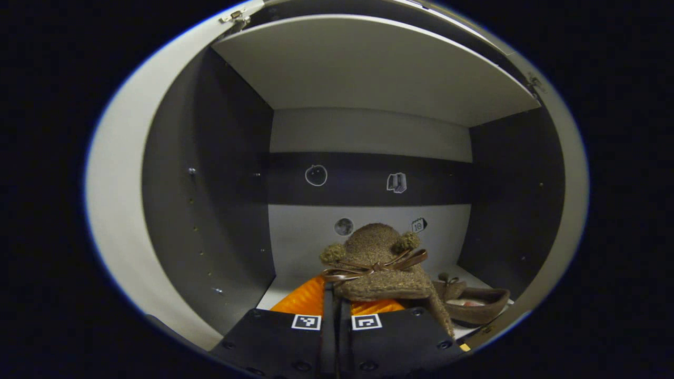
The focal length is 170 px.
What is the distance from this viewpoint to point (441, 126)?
307 mm

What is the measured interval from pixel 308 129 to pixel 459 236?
1.509 feet

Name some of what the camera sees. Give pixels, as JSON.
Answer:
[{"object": "ribbon bow", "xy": [382, 263]}]

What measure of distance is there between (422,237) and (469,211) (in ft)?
0.505

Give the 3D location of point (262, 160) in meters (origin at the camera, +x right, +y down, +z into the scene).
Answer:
(-0.140, -0.067, 0.293)

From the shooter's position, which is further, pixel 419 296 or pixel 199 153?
pixel 199 153

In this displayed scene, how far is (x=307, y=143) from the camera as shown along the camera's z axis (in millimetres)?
320

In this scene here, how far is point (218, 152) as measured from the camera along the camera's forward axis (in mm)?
157

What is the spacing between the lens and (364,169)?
1.052 feet

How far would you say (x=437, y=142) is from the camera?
0.311 m

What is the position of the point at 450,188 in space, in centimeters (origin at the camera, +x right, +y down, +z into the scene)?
(25.8, -0.8, 31.8)

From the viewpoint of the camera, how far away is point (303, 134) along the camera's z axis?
1.044 feet

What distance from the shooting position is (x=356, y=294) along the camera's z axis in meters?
0.094

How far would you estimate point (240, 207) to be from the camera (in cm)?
21.7

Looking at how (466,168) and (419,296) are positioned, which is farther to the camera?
(466,168)

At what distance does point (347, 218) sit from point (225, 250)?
232mm

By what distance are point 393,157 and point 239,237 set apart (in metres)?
0.317

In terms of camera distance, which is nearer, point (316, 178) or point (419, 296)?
point (419, 296)
